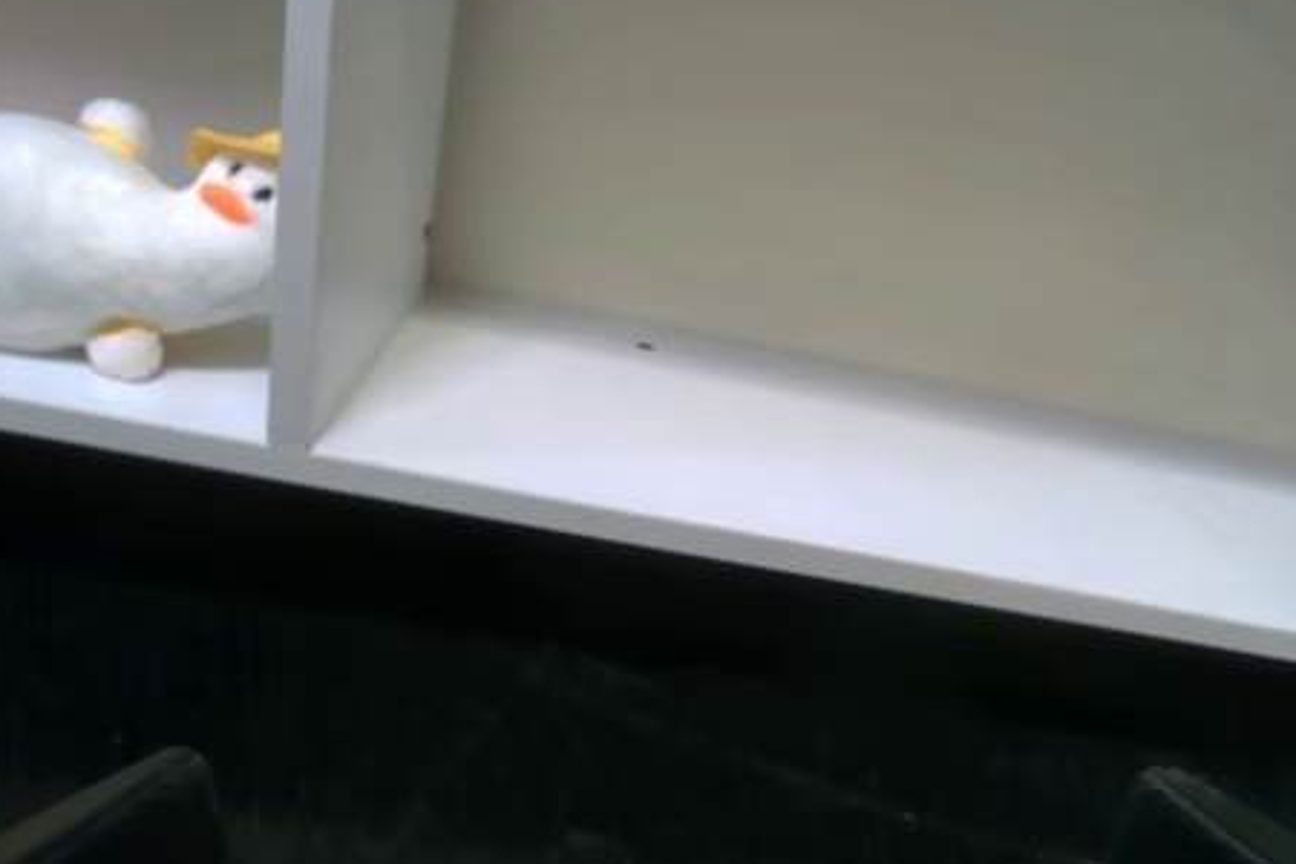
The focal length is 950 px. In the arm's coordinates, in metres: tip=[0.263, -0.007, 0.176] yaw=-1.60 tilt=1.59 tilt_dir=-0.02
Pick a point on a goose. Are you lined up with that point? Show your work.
Goose: at (73, 234)
Spot straight below the gripper: below the image
Error right in the image ≈ -0.187 m
Error up in the image ≈ 0.215 m
Image right, in the arm's axes = (cos(yaw), sin(yaw)) = (cos(-1.60), sin(-1.60)) = (-0.029, -1.000)
Image up, in the arm's axes = (-sin(yaw), cos(yaw)) = (1.000, -0.029)
Move = error right * image right + error up * image up = -0.187 * (-0.029, -1.000) + 0.215 * (1.000, -0.029) = (0.220, 0.181) m
Goal = tip + move = (0.263, -0.007) + (0.220, 0.181) = (0.483, 0.174) m
Distance to move = sqrt(0.220^2 + 0.181^2) = 0.285 m
Lined up (within 0.02 m)? 0.285 >= 0.02, so no
